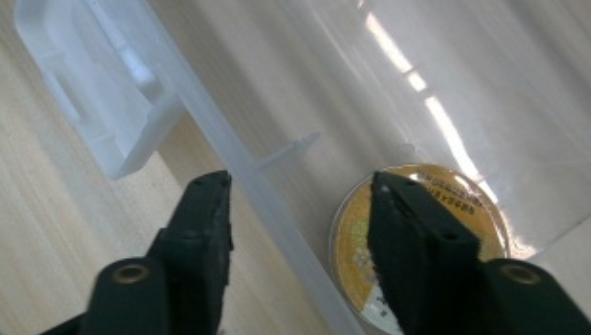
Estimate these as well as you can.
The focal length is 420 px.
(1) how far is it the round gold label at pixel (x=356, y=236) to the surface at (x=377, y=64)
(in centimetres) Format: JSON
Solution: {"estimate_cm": 8.7}
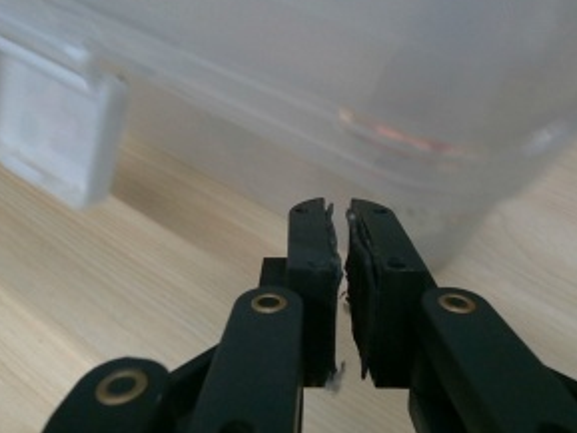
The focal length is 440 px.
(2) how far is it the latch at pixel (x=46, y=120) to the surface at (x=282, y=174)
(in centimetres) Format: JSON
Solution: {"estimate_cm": 10.4}
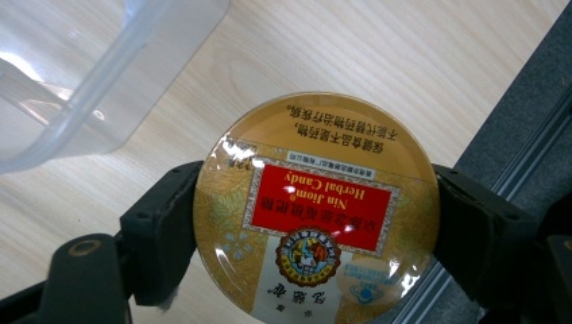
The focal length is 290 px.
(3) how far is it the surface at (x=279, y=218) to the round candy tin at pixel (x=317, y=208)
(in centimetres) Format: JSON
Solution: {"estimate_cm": 0.9}
